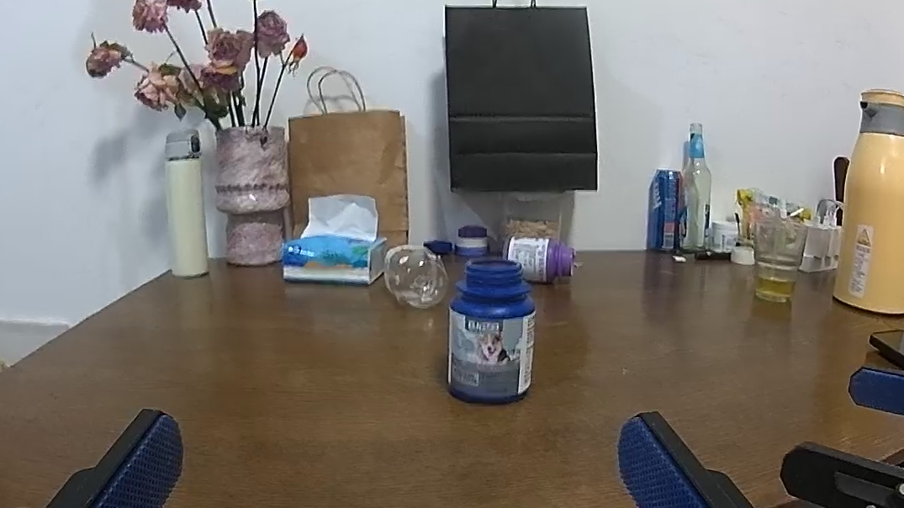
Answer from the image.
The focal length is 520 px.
To bring the brown paper bag at pixel (352,151) to the blue bottle at pixel (493,310), is the motion to the right or to the left in the image?
Answer: Right
Is the blue bottle at pixel (493,310) too wide for a 6 inches grip? (Y/N)
Answer: N
I need the tissue box at pixel (306,257) at the purple bottle at pixel (544,257). Do I move it left or right in the picture?
Answer: Right
